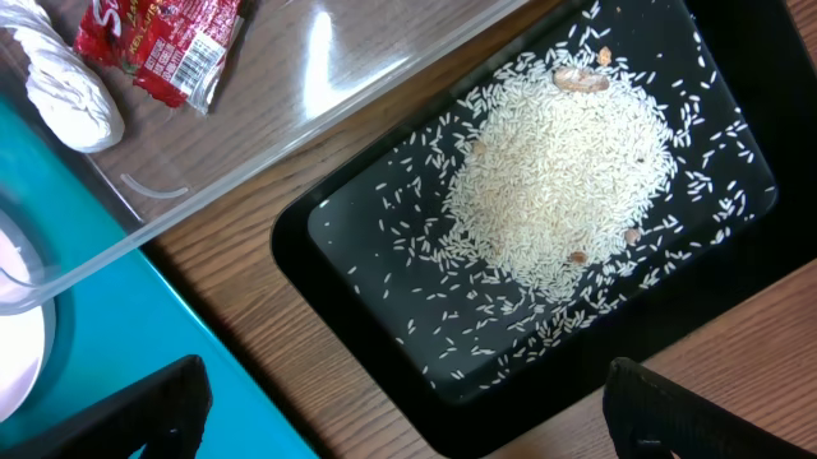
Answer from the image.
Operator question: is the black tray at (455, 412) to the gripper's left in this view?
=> No.
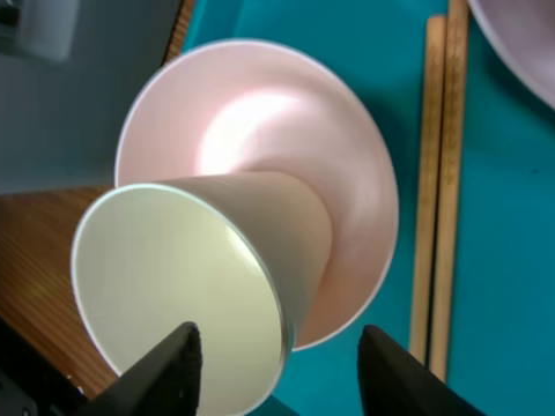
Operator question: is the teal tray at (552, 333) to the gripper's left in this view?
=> No.
